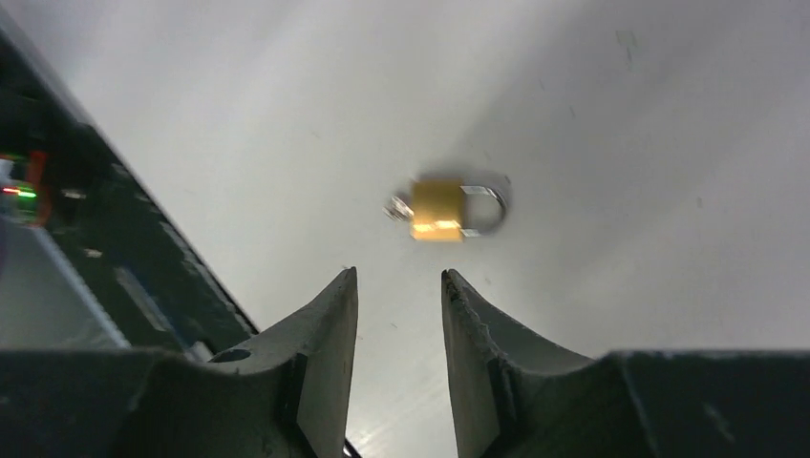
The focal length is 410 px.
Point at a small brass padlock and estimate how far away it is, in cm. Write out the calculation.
Position in the image: (434, 210)
Edges: (385, 210), (505, 210)
Size in pixels = 505 - 385 = 120 px
Physical size ≈ 7.7 cm
Distance = focal length × physical size / size in pixels = 410 × 7.7 / 120 = 26.3 cm
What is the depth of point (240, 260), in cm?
31.7
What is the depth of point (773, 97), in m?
0.197
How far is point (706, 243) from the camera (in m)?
0.213
